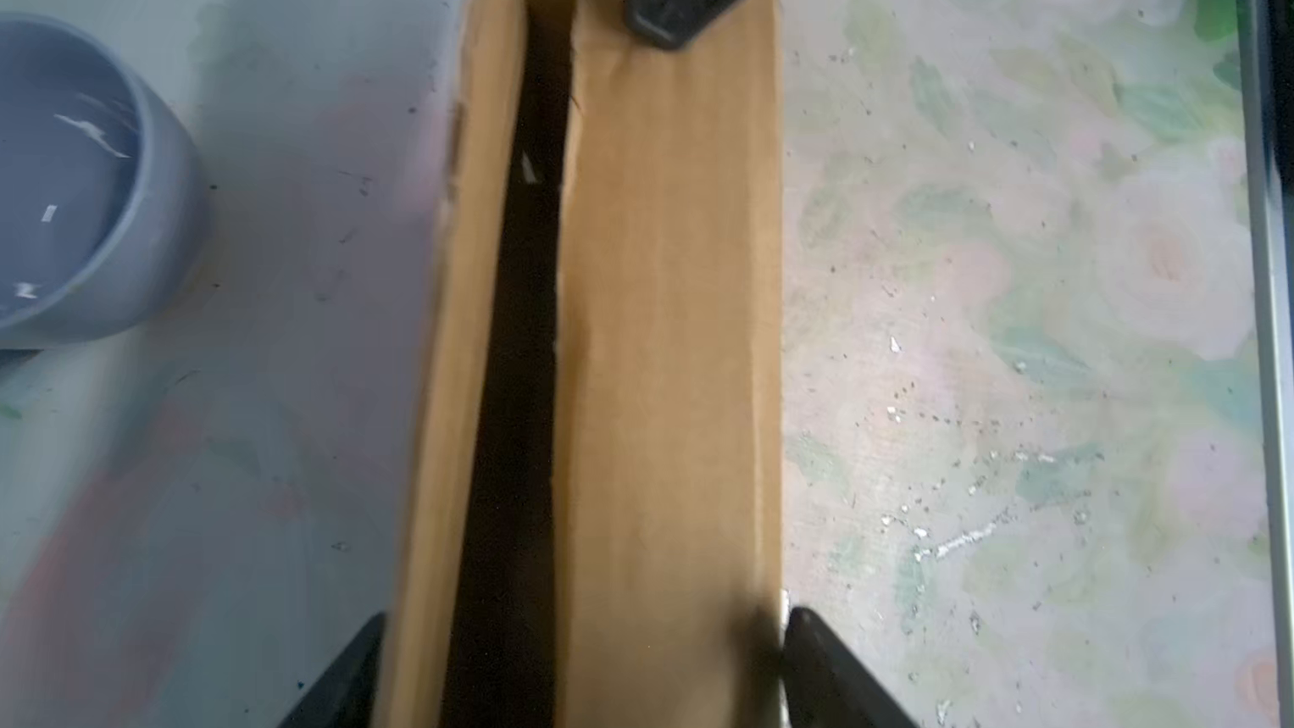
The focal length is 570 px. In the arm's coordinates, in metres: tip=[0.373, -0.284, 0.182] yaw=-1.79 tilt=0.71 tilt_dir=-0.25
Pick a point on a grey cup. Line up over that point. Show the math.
Grey cup: at (2, 203)
Where the gripper would land: (591, 617)
Gap right in the picture ≈ -0.237 m
Gap up in the picture ≈ 0.118 m
Picture right, in the arm's axes = (cos(yaw), sin(yaw)) = (cos(-1.79), sin(-1.79)) = (-0.217, -0.976)
Picture up, in the arm's axes = (-sin(yaw), cos(yaw)) = (0.976, -0.217)
Move = gap right × picture right + gap up × picture up = -0.237 × (-0.217, -0.976) + 0.118 × (0.976, -0.217) = (0.167, 0.206) m
Target = tip + move = (0.373, -0.284) + (0.167, 0.206) = (0.540, -0.078) m
Length of the move = √(0.167² + 0.206²) = 0.265 m
Lined up to begin with (within 0.02 m)? 0.265 ≥ 0.02, so no
